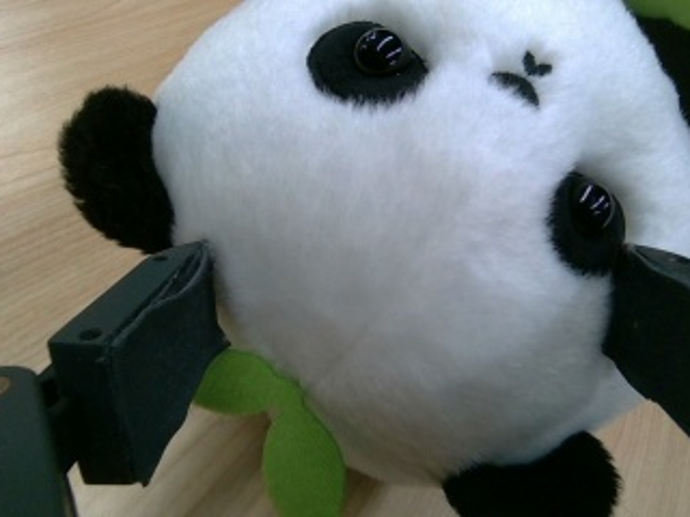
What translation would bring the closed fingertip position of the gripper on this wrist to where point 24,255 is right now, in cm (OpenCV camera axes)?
(-11.4, -0.3, 3.8)

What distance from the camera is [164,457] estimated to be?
0.421 feet

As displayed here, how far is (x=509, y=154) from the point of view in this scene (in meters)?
0.083

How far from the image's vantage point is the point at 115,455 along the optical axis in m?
0.067

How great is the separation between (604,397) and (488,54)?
0.236ft

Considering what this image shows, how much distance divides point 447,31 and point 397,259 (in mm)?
48

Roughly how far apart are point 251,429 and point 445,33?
11.6cm

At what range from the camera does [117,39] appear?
21.5 centimetres

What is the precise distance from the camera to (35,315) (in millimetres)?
140

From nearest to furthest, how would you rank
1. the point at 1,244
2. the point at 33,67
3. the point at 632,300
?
1. the point at 632,300
2. the point at 1,244
3. the point at 33,67

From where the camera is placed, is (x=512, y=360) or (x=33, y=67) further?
(x=33, y=67)

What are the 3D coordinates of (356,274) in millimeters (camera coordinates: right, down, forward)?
(2, 3, 88)

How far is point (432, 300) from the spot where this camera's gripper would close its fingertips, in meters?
0.027

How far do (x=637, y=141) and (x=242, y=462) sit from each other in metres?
0.127

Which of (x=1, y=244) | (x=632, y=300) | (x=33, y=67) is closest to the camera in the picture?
(x=632, y=300)

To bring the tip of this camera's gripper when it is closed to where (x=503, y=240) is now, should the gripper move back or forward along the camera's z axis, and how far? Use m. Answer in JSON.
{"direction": "back", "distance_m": 0.028}

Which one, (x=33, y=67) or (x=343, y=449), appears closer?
(x=343, y=449)

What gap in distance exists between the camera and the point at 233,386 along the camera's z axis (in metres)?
0.100

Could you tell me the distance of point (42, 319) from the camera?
5.50 inches

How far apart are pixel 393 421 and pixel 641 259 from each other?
0.179 feet

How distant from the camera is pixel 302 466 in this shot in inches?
3.85

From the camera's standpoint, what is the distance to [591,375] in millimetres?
89

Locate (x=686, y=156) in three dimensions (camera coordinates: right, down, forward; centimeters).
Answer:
(7.1, -2.1, 9.4)

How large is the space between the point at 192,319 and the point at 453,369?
0.048 metres

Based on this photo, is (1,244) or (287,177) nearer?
(287,177)

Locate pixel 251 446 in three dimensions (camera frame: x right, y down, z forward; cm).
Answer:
(-2.7, 5.5, 13.6)

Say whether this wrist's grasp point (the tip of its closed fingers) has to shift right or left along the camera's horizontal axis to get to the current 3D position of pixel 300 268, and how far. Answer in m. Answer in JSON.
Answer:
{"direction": "left", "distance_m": 0.023}
